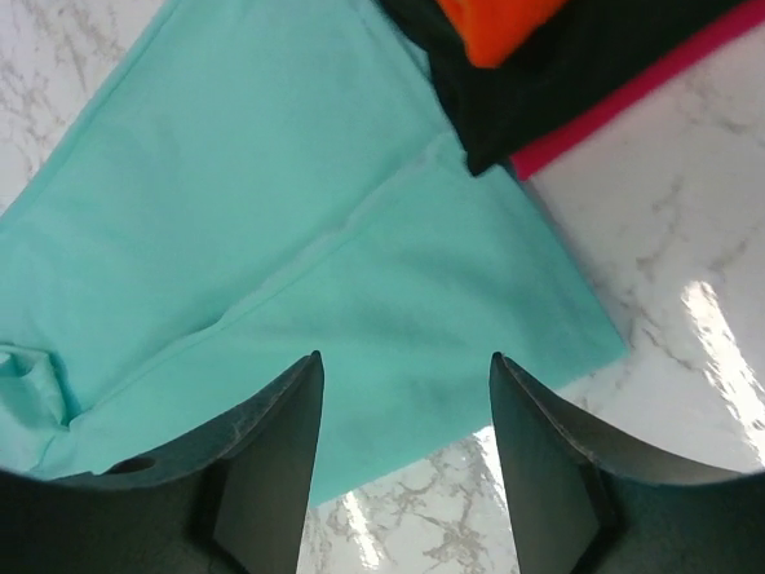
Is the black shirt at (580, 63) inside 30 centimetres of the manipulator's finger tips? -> Yes
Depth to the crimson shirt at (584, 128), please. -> 20.0 centimetres
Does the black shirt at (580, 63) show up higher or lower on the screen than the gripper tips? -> Higher
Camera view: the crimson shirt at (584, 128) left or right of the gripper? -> Right
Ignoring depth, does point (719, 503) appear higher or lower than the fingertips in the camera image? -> Lower
